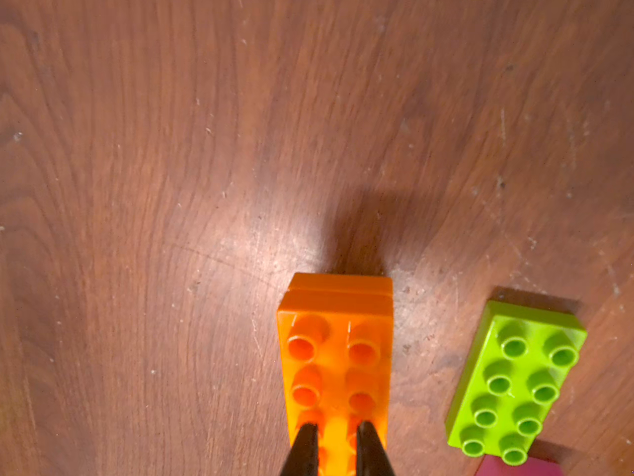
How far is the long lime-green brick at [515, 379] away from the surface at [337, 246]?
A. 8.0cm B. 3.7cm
A
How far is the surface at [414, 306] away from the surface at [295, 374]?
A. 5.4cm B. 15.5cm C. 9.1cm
A
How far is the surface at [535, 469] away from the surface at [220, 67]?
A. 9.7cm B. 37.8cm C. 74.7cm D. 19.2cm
D
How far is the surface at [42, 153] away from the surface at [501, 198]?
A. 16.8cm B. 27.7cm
A
